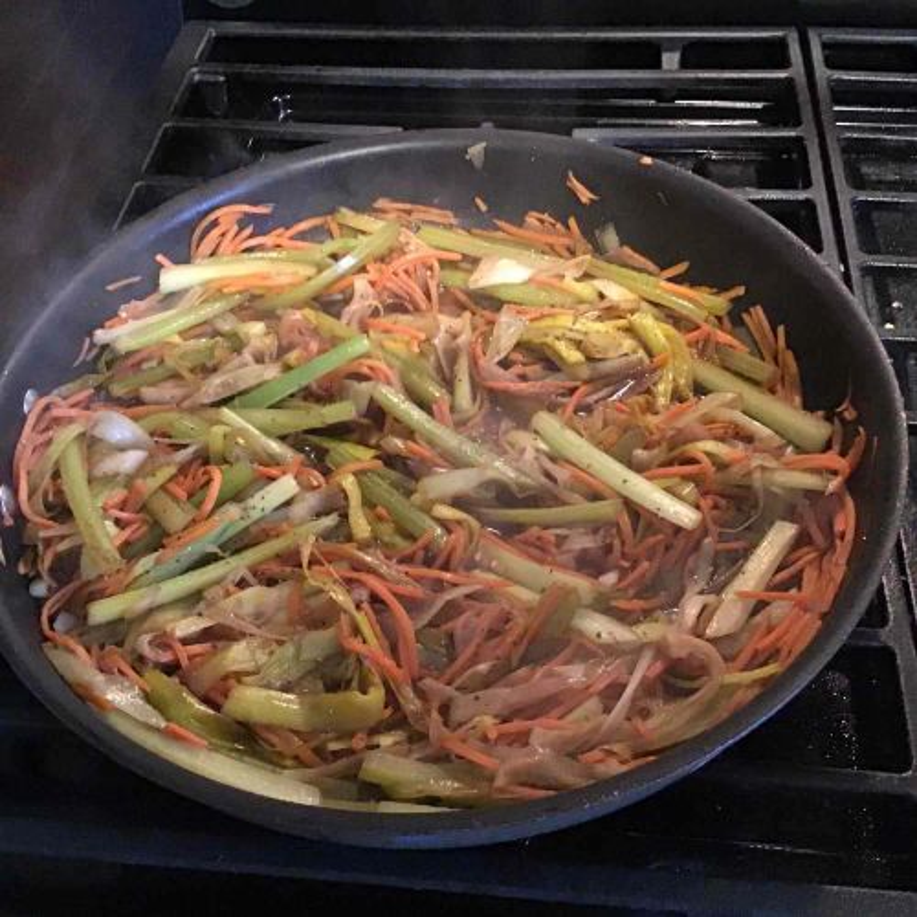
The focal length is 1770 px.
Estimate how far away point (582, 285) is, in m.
0.714
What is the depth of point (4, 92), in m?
0.682
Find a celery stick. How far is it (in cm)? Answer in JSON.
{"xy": [195, 578], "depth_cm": 61.2}
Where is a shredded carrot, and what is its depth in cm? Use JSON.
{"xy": [468, 752], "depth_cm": 55.8}
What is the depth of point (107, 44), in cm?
78.5
